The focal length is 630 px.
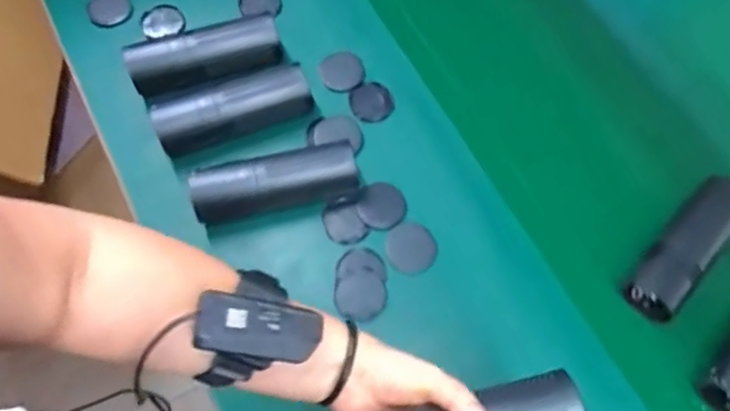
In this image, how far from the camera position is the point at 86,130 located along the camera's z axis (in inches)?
41.77

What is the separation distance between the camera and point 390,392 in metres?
0.43

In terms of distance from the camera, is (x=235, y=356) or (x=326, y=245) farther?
(x=326, y=245)

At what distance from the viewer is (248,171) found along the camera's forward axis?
0.62 metres

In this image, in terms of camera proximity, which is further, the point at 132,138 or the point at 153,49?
the point at 132,138

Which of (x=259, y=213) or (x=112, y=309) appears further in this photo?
(x=259, y=213)

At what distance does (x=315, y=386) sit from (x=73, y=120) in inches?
32.19

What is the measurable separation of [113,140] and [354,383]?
89.6 centimetres

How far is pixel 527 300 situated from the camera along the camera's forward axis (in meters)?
0.95

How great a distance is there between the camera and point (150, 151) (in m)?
1.19

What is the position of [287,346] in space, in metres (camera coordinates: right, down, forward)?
(-0.045, 0.083, 0.370)

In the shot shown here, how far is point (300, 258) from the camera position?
0.63 meters

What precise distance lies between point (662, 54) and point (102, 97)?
1.31m

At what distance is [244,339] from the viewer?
360mm

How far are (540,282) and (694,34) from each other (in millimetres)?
941

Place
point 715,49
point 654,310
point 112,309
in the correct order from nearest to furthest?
point 112,309, point 654,310, point 715,49

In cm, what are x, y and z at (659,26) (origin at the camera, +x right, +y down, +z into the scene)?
(71.8, -43.7, 149.0)

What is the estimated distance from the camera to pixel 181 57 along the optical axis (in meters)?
0.68

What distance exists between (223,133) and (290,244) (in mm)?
139

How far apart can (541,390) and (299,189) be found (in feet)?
1.03

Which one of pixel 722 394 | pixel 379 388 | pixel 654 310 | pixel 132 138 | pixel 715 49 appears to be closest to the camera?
pixel 379 388

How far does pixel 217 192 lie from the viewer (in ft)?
2.03

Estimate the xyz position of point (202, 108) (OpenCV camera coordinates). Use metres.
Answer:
(-0.167, -0.100, 0.649)
